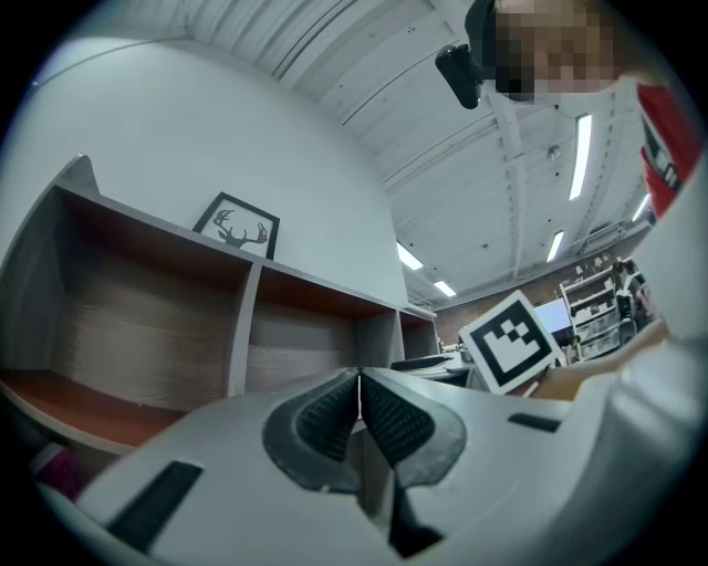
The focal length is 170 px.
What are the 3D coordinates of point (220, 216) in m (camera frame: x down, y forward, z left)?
(-0.130, 0.262, 0.262)

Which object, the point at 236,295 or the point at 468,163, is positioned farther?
the point at 468,163

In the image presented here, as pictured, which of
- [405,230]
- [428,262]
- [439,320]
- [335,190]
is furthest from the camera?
[439,320]

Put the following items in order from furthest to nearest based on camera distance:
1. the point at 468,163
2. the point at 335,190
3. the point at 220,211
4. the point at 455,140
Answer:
the point at 468,163, the point at 455,140, the point at 335,190, the point at 220,211

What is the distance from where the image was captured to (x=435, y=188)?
1724 millimetres

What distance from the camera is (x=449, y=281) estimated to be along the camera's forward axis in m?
3.793

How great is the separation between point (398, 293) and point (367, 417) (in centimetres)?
64.7

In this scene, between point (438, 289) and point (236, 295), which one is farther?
point (438, 289)

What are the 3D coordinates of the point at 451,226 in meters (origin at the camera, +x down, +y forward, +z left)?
(-0.852, 2.247, -1.462)

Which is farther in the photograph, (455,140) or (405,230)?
(405,230)

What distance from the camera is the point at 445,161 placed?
1420 millimetres

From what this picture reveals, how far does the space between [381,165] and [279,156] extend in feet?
4.567

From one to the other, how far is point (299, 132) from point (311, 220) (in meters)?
0.566

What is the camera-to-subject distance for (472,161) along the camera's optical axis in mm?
1370

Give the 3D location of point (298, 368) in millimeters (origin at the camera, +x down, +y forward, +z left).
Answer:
(172, 300, 113)

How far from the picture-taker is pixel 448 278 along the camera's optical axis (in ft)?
11.990

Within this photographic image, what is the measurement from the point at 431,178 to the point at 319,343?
2048 mm

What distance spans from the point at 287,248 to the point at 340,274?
0.171 m

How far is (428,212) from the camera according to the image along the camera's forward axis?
2.057 meters

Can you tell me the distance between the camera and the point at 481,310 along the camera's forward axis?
3936 millimetres

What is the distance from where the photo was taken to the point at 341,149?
2.878 feet

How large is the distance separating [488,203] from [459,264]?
1552 millimetres

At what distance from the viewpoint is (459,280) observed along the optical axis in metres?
3.727
